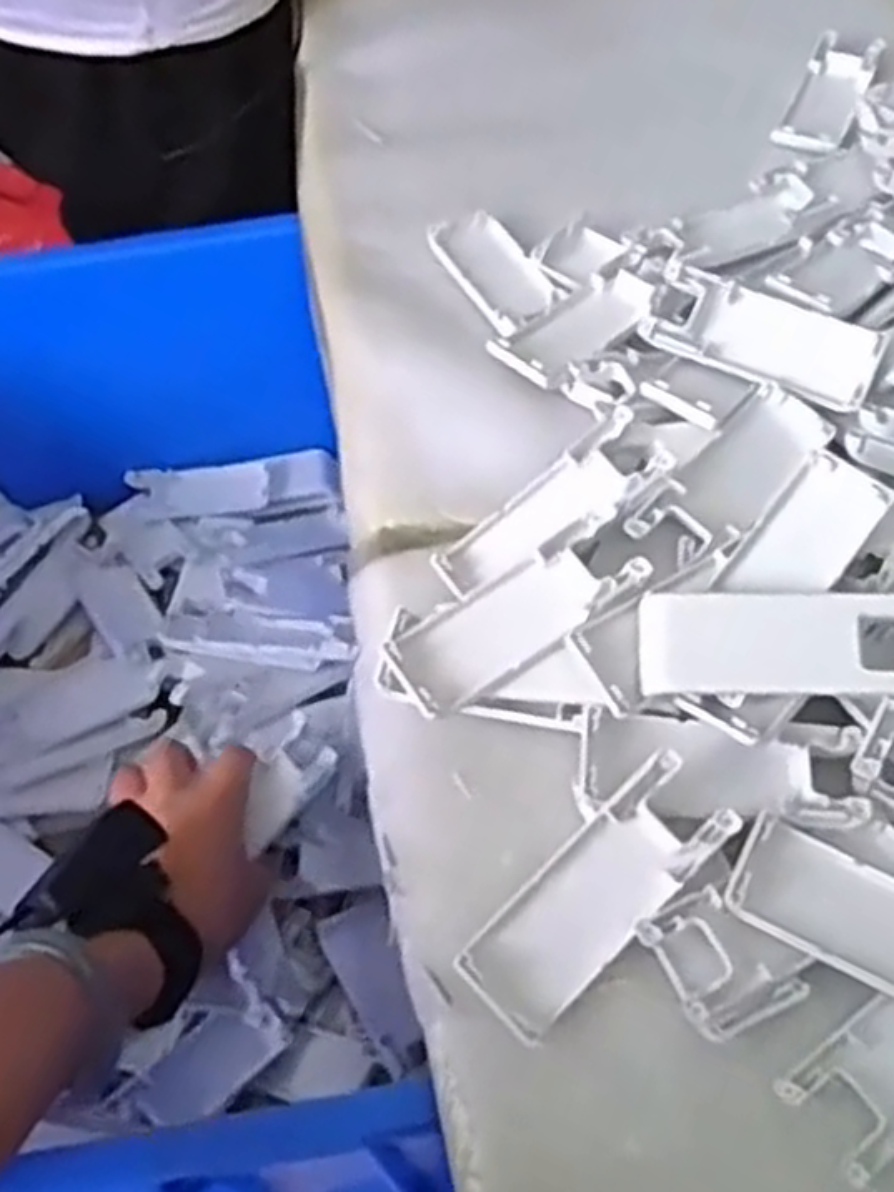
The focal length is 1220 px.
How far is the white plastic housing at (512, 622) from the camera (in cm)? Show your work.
Opposite edges: (383, 677), (597, 679)
Physical size ≈ 8.4 cm
Size in the image = √((597 − 383)² + (679 − 677)²) = 214 px
Distance from the camera = focal length × physical size / size in the image = 1220 × 8.4 / 214 = 47.9 cm
